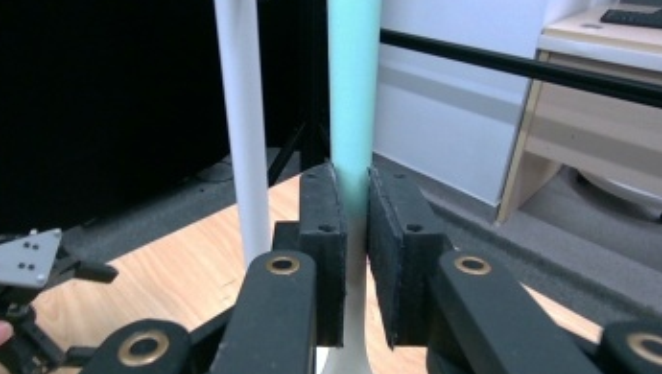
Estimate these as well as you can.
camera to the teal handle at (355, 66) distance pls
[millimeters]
87 mm
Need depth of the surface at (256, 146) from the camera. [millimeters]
224 mm
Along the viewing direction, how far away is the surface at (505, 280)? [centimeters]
6.6 cm
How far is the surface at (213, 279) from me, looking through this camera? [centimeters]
55.3 cm
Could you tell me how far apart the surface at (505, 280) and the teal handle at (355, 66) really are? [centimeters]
5.0 cm
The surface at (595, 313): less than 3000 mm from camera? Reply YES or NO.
YES
